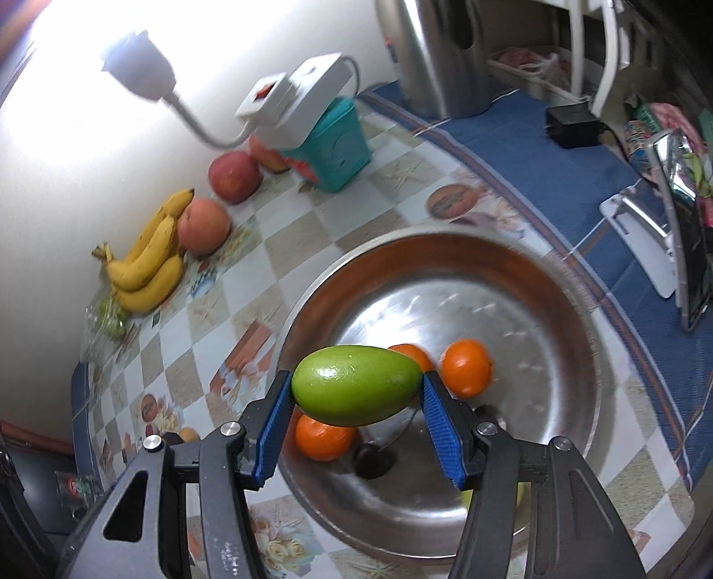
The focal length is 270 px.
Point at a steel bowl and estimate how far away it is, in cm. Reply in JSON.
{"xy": [429, 286], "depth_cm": 20.9}
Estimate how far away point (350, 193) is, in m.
0.277
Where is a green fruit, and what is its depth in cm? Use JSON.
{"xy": [340, 385], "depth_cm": 10.3}
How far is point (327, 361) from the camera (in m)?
0.109
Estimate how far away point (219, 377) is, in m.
0.251
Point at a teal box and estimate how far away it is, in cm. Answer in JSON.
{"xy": [333, 153], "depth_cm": 24.2}
